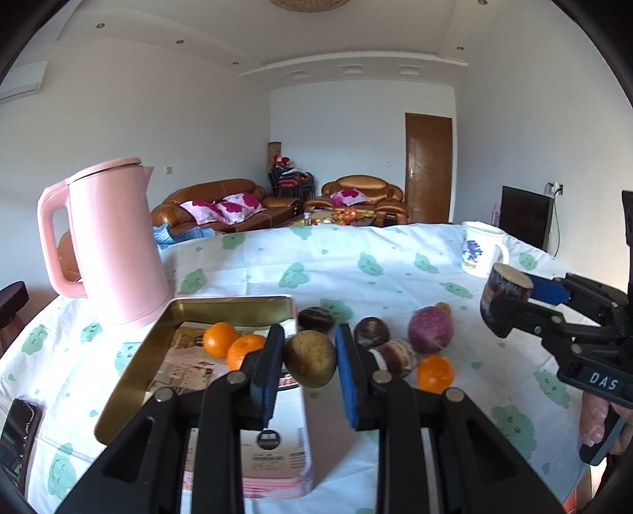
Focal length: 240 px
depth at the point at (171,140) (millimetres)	2277
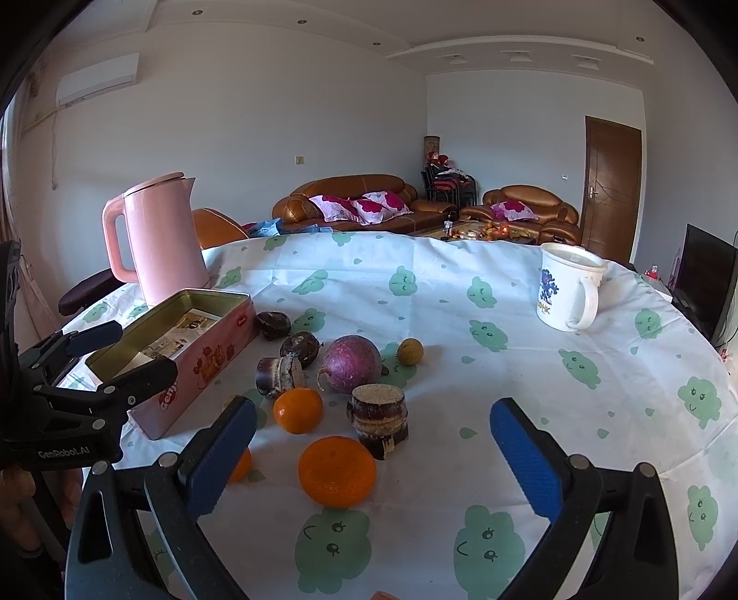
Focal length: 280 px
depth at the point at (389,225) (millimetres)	2629
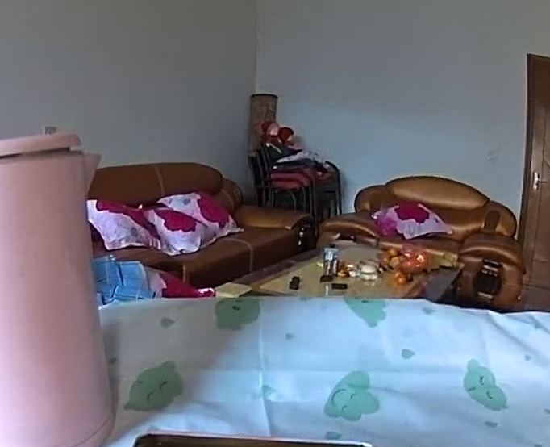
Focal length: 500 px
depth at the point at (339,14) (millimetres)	4516
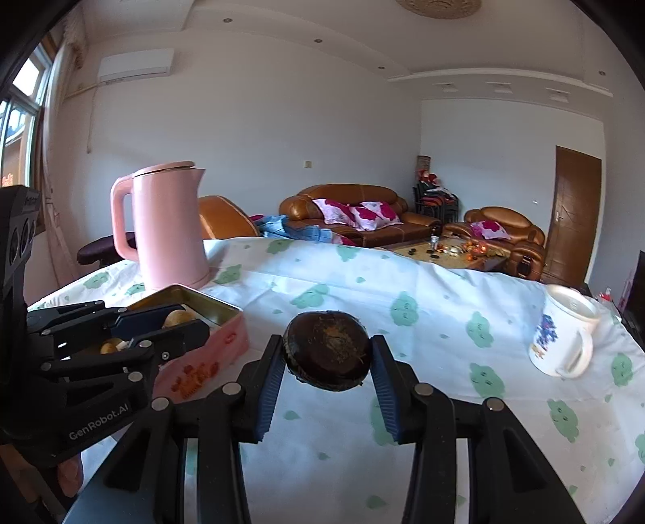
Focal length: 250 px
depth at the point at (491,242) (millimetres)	2561
